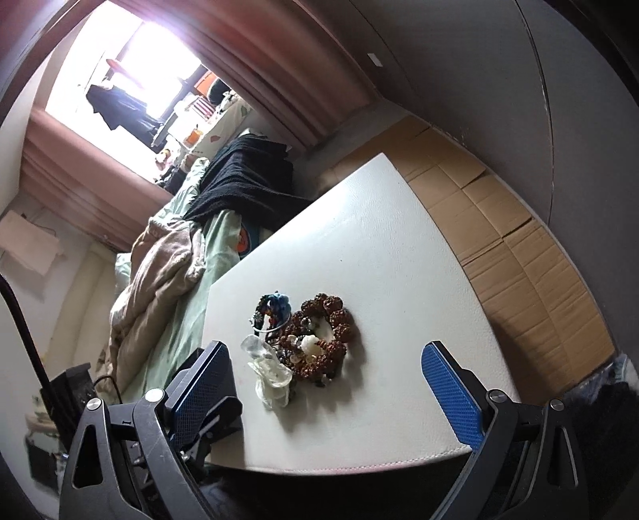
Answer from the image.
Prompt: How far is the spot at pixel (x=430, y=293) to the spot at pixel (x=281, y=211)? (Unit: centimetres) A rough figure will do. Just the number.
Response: 77

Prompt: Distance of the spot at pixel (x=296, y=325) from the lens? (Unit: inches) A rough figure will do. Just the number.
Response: 10

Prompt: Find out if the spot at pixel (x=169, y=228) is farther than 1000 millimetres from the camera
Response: No

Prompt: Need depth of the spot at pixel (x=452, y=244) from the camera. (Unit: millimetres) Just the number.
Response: 662

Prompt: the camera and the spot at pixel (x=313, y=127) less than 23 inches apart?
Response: No

